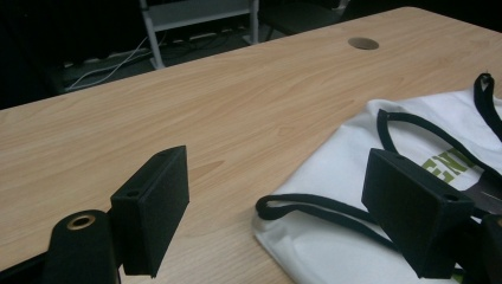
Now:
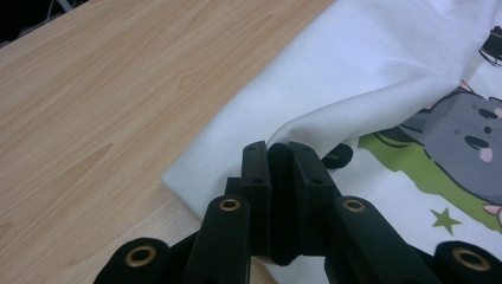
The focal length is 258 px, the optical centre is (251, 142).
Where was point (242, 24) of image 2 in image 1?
[329, 101]
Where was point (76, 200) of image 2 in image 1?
[194, 193]
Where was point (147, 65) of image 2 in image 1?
[254, 112]
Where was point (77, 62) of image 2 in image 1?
[201, 96]
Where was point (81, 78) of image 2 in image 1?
[203, 108]
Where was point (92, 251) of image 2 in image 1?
[204, 232]
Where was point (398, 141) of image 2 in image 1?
hidden
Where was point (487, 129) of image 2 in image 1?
out of view
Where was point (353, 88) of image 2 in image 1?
hidden
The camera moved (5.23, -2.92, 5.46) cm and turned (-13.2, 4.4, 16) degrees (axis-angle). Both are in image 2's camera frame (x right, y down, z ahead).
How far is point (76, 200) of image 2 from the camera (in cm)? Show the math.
Match in image 1: (194, 193)
Lens distortion: small
With the camera's turn undone = (194, 193) rotated by (13.2, -4.4, -16) degrees = (183, 150)
Disparity in x = 183 - 76 = 107 px
Pixels from centre = 183 - 251 = -68 px
Depth = (focal length * move right - pixels from centre * move ahead) / disparity = (258 * 5.23 - (-68) * 5.46) / 107 = (1349.34 - (-371.28)) / 107 = 1720.62 / 107 = 16.1 cm
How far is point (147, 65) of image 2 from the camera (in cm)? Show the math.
Match in image 1: (254, 112)
Lens distortion: small
With the camera's turn undone = (254, 112) rotated by (13.2, -4.4, -16) degrees = (216, 53)
Disparity in x = 216 - 147 = 69 px
Pixels from centre = 216 - 251 = -35 px
Depth = (focal length * move right - pixels from centre * move ahead) / disparity = (258 * 5.23 - (-35) * 5.46) / 69 = (1349.34 - (-191.1)) / 69 = 1540.44 / 69 = 22.3 cm
